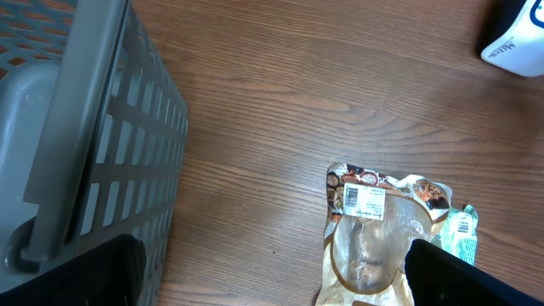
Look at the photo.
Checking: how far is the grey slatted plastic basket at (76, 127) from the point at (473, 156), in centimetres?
45.0
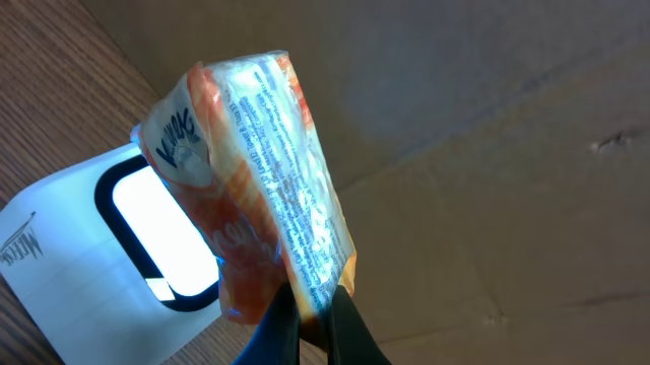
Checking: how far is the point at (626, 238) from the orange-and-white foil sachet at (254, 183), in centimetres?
22.1
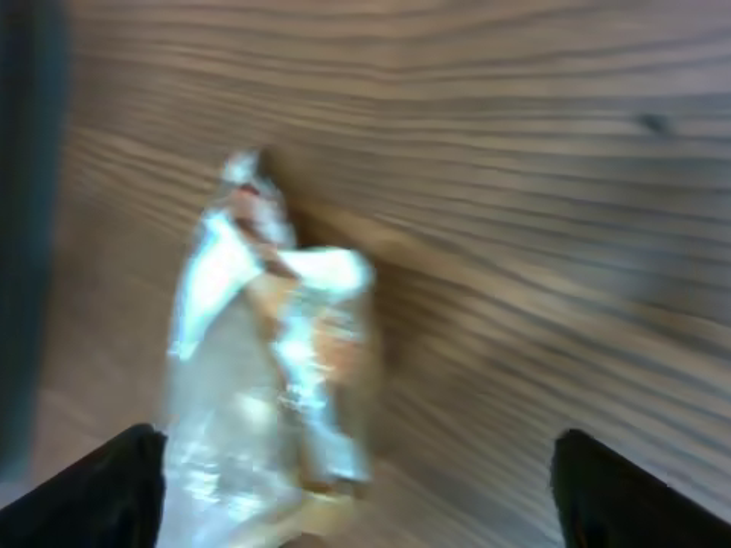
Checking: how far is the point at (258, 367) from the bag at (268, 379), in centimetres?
0.5
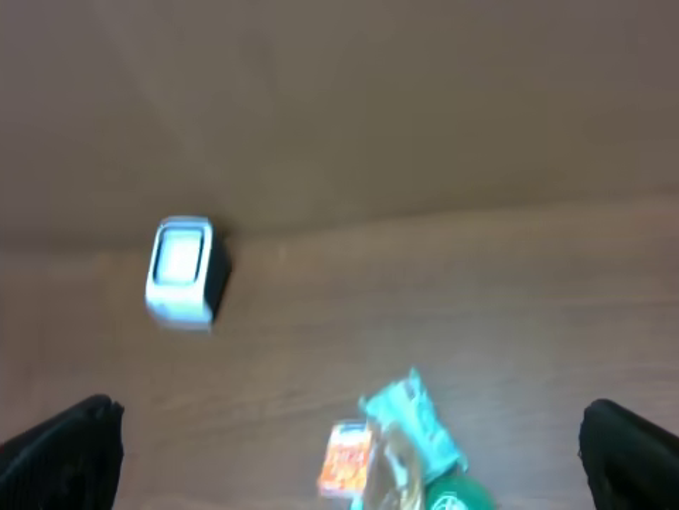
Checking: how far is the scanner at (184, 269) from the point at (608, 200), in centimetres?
57.6
